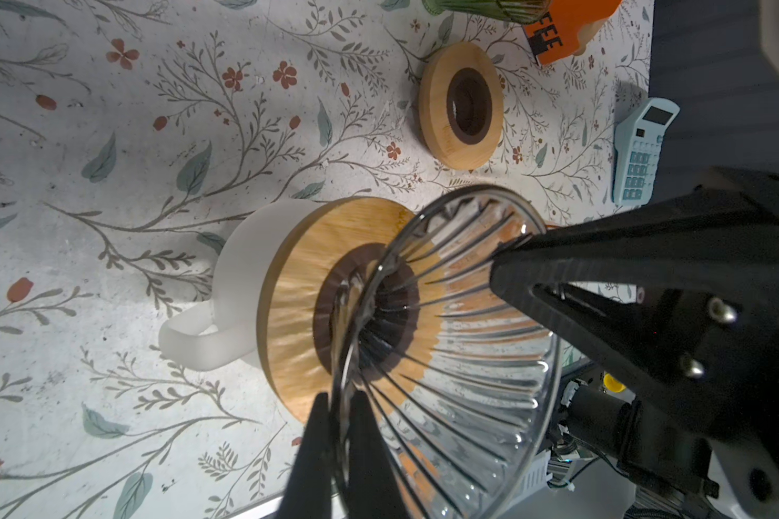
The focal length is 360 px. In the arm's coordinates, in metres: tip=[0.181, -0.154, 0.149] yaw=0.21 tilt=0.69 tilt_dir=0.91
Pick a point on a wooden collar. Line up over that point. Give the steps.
Wooden collar: at (299, 288)
Where the gripper would land: (267, 349)
Offset right in the image: about 0.012 m
Offset up in the image: about 0.020 m
Image right, in the arm's axes = (cos(yaw), sin(yaw)) = (cos(0.21), sin(0.21)) = (0.978, 0.208)
Image up, in the arm's axes = (-sin(yaw), cos(yaw)) = (-0.208, 0.978)
Move = offset right * image right + offset up * image up = 0.012 * (0.978, 0.208) + 0.020 * (-0.208, 0.978) = (0.008, 0.022) m
Goal = tip + move = (0.181, -0.154) + (0.008, 0.022) = (0.189, -0.132) m
Length of the move = sqrt(0.008^2 + 0.022^2) = 0.023 m
Lined up before moving (within 0.02 m)? 0.023 >= 0.02, so no
